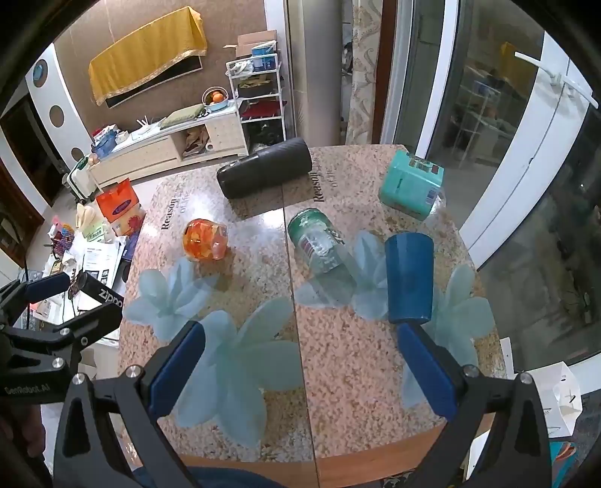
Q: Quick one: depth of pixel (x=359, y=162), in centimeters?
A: 46.5 centimeters
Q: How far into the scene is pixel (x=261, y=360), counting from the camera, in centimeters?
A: 27.7 centimeters
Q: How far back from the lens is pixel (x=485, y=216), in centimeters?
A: 57.0 centimeters
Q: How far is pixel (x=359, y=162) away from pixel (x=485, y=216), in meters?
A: 0.492 meters
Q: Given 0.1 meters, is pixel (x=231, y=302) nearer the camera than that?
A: no
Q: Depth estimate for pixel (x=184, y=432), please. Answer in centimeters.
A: 22.0 centimeters
